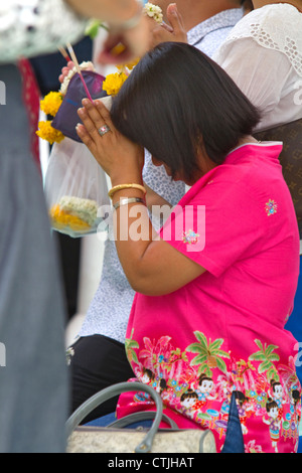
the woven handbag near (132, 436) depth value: 1.57 metres
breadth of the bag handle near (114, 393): 0.13 metres
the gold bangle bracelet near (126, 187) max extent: 0.06 metres
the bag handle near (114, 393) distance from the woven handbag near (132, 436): 0.15 metres
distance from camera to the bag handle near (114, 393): 1.71 metres
